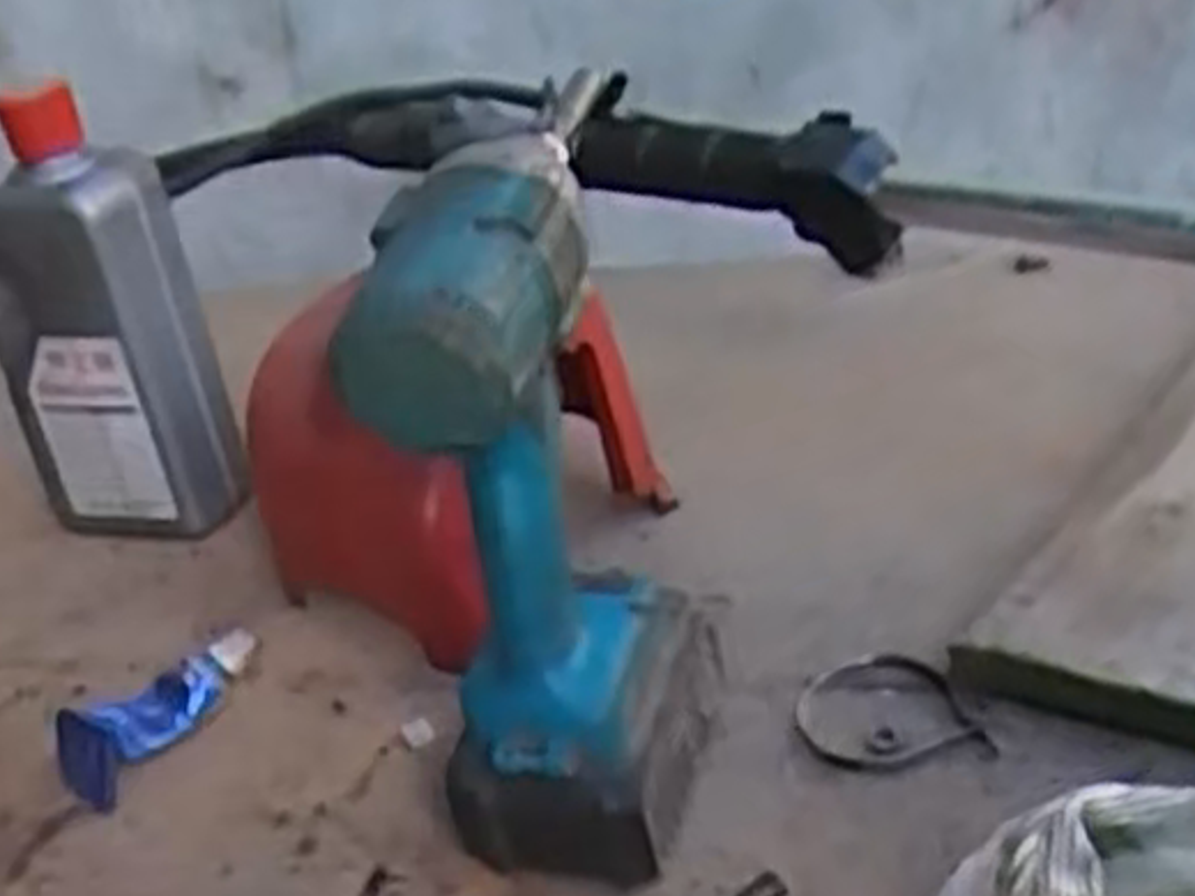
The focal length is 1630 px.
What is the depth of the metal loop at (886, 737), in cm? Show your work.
Edge pixels: (793, 729), (963, 703)
True span across the view ≈ 6.6 cm
Span in pixels = √((963 − 793)² + (729 − 703)²) = 172 px
Distance = focal length × true span / span in pixels = 1630 × 6.6 / 172 = 62.5 cm
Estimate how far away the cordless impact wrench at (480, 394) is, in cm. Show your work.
Edge pixels: (464, 138), (585, 875)
True span across the view ≈ 25.8 cm
Span in pixels = √((585 − 464)² + (875 − 138)²) = 747 px
Distance = focal length × true span / span in pixels = 1630 × 25.8 / 747 = 56.3 cm
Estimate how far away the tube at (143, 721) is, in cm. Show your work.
Edge pixels: (70, 793), (244, 630)
True span across the view ≈ 10.2 cm
Span in pixels = √((244 − 70)² + (793 − 630)²) = 238 px
Distance = focal length × true span / span in pixels = 1630 × 10.2 / 238 = 69.9 cm
